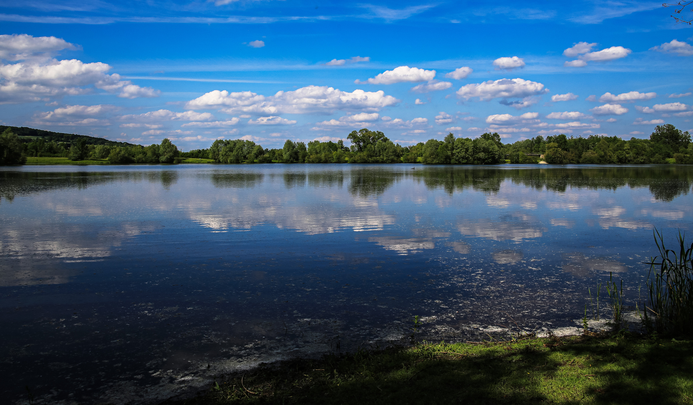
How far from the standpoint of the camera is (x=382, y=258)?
37.6ft

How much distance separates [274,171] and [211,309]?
236 feet

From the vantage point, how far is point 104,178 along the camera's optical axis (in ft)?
169

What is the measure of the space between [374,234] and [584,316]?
27.3ft

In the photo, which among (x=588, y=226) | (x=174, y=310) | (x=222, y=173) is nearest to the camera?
(x=174, y=310)

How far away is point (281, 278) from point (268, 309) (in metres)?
1.97

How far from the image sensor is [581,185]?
126 ft

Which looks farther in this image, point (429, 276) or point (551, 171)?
point (551, 171)

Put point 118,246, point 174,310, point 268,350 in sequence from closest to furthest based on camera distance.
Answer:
point 268,350 < point 174,310 < point 118,246

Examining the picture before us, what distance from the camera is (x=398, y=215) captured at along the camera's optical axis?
1967cm

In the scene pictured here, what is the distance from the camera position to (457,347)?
595 centimetres

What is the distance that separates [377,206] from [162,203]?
12.8 meters

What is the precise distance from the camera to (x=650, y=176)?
53938 millimetres

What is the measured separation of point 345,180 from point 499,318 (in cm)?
4030

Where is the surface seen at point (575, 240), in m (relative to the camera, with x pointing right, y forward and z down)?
(7.74, 13.95, 1.28)

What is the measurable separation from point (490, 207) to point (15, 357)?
20.9 metres

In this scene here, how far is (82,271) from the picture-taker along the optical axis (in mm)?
10445

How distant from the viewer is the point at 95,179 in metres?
50.6

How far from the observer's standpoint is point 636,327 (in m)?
6.83

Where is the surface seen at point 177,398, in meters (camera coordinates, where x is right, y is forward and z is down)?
(-2.01, 4.89, 2.33)

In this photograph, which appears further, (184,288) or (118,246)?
(118,246)

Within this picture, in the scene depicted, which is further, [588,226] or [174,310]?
[588,226]

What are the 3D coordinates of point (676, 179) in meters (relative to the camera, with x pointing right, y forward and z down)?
(37.18, 46.41, -2.60)
